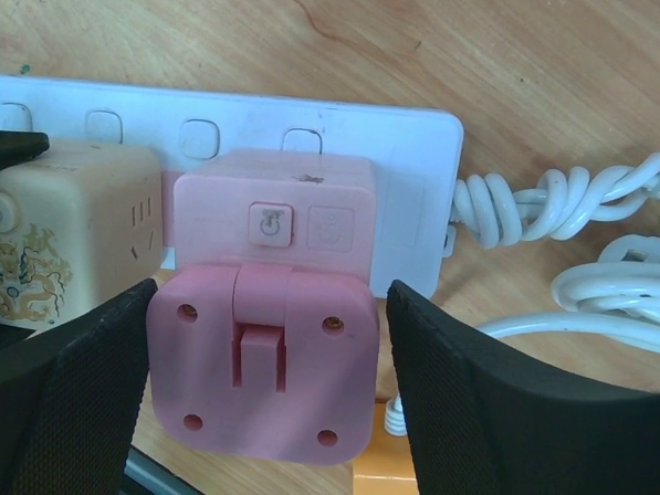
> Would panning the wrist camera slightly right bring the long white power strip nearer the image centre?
No
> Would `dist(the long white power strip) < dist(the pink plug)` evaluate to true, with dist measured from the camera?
No
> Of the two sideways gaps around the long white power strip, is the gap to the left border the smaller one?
Yes
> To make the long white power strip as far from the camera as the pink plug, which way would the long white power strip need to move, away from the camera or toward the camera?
Toward the camera
